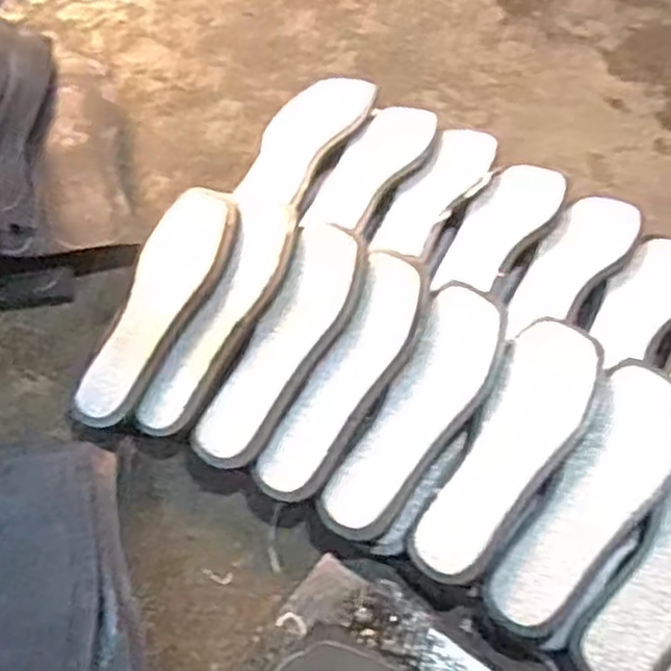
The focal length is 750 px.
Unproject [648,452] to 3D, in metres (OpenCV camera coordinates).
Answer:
(0.238, 0.088, 0.573)

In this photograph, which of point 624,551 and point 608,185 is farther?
point 608,185

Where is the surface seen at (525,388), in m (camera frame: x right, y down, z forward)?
(0.153, 0.043, 0.605)

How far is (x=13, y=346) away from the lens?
2.189 feet

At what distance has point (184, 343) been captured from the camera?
62.6 cm

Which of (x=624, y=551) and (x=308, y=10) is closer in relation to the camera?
(x=624, y=551)

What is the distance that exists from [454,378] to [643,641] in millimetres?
229

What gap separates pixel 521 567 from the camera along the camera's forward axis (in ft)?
1.829

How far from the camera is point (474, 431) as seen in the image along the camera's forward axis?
60.0 cm

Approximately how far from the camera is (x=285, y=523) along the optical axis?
1.954 feet

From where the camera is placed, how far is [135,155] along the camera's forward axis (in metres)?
0.788

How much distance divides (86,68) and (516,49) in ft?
1.645

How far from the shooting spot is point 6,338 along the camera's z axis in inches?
26.37

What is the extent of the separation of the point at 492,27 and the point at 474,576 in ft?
2.216

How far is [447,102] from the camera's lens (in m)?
0.858

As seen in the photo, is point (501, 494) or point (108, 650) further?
point (501, 494)

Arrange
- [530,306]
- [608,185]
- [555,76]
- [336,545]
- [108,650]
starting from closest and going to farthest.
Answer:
1. [108,650]
2. [336,545]
3. [530,306]
4. [608,185]
5. [555,76]

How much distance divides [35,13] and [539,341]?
2.342ft

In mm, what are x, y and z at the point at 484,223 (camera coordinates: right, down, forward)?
(142, -107, 715)

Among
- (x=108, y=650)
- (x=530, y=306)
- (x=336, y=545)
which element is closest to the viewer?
(x=108, y=650)

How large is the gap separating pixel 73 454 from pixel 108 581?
0.347 ft

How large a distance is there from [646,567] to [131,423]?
409mm

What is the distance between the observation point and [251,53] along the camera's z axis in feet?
2.919
